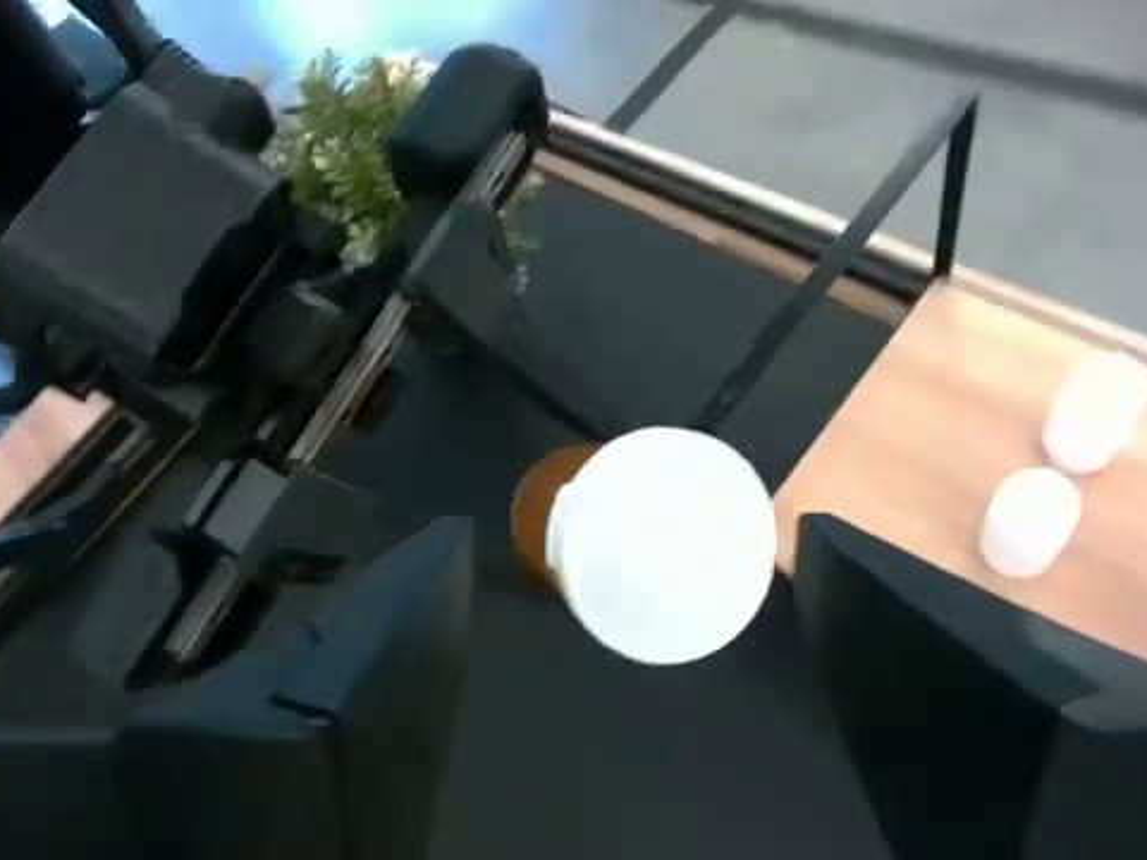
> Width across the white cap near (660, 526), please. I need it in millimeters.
Best guess: 42 millimetres.
